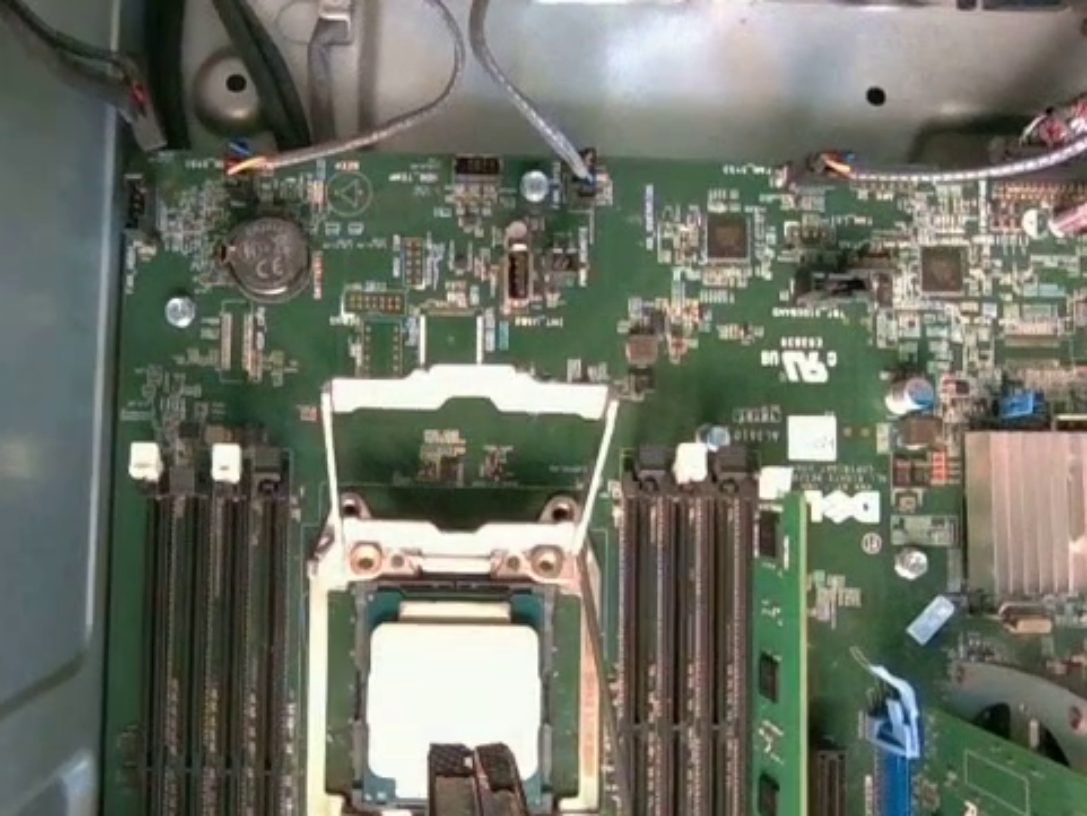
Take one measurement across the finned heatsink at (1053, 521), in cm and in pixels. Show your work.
Physical span ≈ 4.1 cm
Edge pixels: (1053, 432), (1053, 595)
Span in pixels = 595 − 432 = 163 px
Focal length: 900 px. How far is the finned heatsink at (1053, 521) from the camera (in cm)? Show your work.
Distance = focal length × physical span ÷ span in pixels = 900 × 4.1 ÷ 163 = 22.6 cm
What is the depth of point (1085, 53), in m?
0.257
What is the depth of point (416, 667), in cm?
22.5
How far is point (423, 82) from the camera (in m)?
0.260
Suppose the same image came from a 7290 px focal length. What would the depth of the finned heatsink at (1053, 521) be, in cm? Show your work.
Distance = focal length × physical span ÷ span in pixels = 7290 × 4.1 ÷ 163 = 183.4 cm
